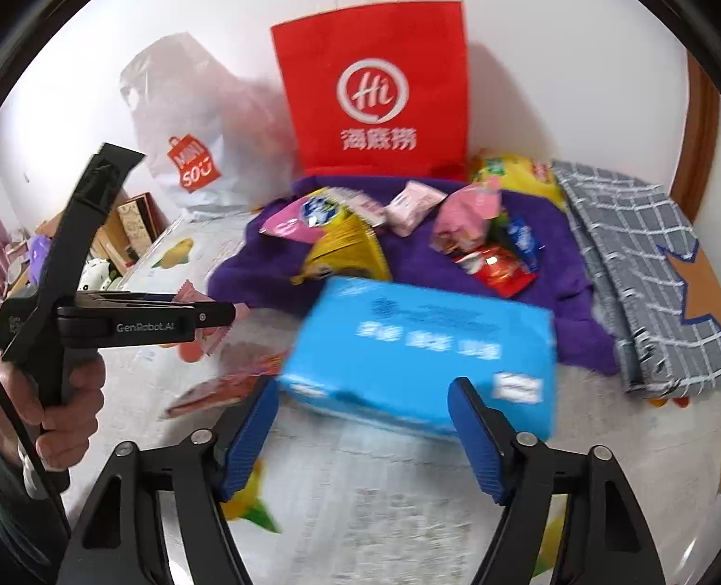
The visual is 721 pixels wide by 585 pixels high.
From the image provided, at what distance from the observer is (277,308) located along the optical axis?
259 millimetres

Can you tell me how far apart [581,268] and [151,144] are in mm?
578

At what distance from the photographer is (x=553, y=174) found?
28.6 centimetres

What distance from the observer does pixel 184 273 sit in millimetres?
328

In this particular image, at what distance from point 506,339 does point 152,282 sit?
0.42 m

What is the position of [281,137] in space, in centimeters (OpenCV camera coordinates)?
(-11.8, -23.4, 37.5)

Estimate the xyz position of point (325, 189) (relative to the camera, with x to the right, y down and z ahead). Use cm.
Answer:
(-3.6, -10.6, 28.0)

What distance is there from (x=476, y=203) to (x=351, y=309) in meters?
0.14

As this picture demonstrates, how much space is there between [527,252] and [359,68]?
27.1cm

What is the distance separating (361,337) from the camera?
0.16 metres

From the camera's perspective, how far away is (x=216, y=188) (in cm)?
37.2

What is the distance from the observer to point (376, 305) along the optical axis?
6.74 inches

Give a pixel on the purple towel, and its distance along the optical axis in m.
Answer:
[557, 250], 0.239 m

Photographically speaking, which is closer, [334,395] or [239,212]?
[334,395]

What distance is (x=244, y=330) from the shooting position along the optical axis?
0.25 m

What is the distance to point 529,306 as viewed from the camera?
0.16 metres

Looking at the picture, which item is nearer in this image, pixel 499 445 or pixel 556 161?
pixel 499 445
